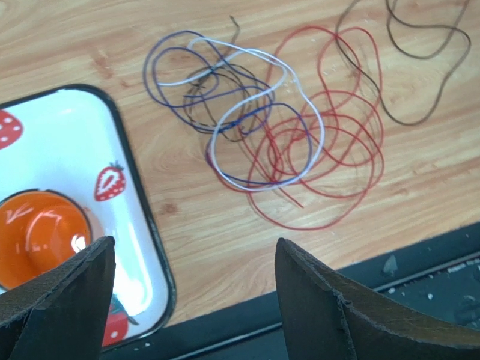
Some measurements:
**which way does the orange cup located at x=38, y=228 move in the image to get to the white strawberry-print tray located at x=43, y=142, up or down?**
Up.

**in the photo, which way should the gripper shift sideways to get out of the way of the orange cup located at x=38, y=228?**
Right.

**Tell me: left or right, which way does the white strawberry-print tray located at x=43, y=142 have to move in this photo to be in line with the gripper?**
Right.

